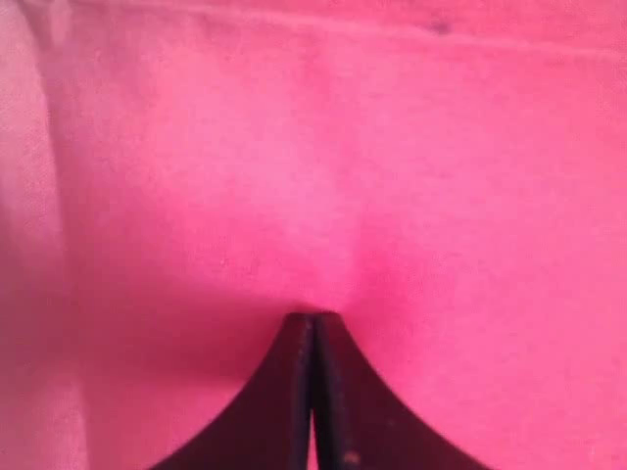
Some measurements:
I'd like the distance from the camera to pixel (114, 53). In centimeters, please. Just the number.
9.6
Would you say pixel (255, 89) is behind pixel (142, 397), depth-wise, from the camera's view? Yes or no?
no
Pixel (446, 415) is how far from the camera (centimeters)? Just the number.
12.5
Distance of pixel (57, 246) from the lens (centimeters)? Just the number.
10.9
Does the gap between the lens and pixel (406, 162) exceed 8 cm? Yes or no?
yes
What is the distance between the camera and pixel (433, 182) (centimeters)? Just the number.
10.6
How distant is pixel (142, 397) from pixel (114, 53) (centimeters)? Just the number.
8.2
